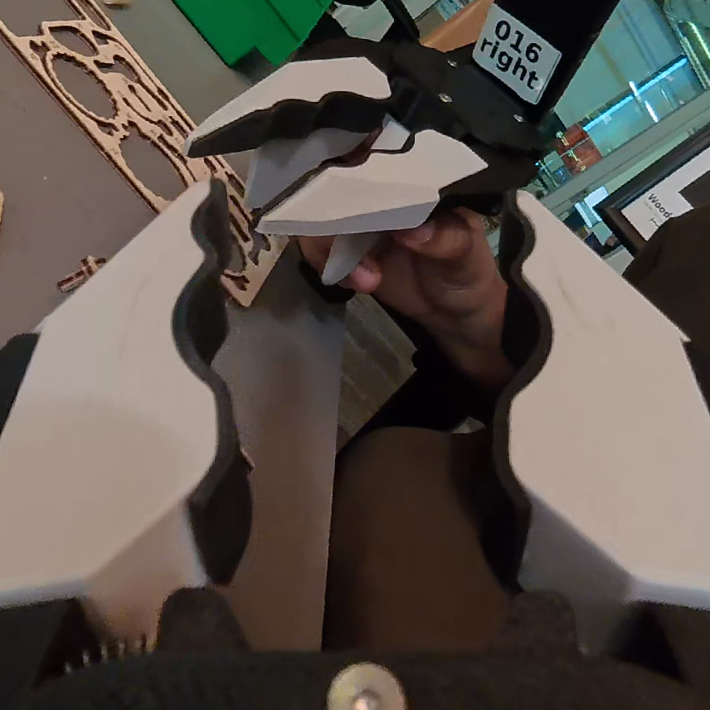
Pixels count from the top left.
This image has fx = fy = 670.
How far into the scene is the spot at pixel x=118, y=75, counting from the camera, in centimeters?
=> 28.6 centimeters
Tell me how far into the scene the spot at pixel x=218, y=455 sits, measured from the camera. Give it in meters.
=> 0.078 meters
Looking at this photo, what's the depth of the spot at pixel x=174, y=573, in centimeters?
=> 7.2 centimeters
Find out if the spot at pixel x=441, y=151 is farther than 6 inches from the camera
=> yes
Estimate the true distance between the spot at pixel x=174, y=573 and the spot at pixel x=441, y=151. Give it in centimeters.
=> 19.4 centimeters
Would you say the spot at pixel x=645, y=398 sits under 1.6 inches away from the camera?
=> no
